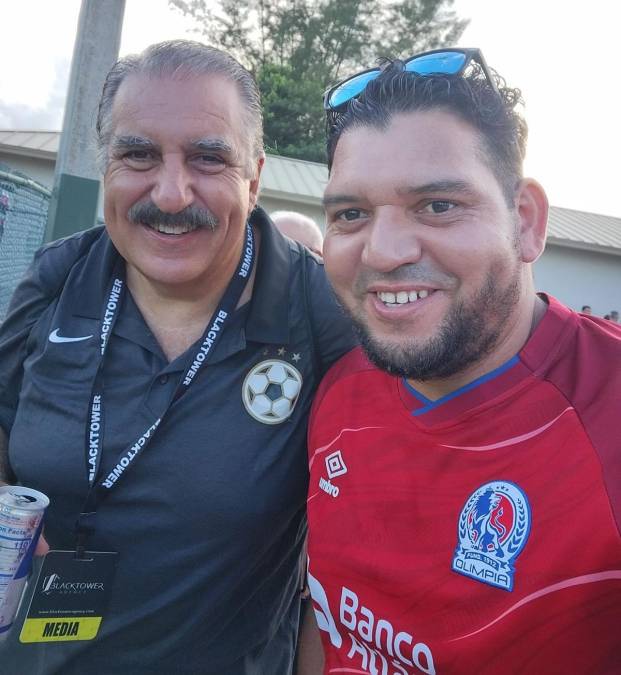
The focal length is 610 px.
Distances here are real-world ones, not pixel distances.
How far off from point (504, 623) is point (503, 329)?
2.26 feet

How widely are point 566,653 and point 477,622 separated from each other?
18cm

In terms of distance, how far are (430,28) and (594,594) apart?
29.1 m

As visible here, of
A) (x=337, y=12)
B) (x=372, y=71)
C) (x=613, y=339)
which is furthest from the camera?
(x=337, y=12)

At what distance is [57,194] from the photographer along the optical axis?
4039 mm

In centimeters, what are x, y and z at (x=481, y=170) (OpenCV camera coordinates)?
(44, -43, 158)

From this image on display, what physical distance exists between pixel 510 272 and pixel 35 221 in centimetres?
530

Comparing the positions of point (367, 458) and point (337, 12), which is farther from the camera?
point (337, 12)

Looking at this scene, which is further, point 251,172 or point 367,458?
point 251,172

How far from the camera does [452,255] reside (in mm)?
1536

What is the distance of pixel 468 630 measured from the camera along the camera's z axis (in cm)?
137

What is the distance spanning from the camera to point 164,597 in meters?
2.01

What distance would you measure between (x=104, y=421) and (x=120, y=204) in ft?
2.45

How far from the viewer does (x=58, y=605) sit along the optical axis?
1.98 metres

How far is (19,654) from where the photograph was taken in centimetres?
212

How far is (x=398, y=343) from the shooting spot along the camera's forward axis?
1.61 m

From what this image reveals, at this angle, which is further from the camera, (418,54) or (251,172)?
(251,172)

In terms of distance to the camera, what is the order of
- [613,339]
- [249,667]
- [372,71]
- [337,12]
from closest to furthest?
[613,339], [372,71], [249,667], [337,12]

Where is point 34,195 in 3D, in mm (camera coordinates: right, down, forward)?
(-2494, -1283, 5547)

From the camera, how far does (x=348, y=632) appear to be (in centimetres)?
165

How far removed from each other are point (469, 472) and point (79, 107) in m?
3.61

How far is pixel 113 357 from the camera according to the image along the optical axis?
84.7 inches

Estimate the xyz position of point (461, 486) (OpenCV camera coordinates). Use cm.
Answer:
(36, 36, 147)
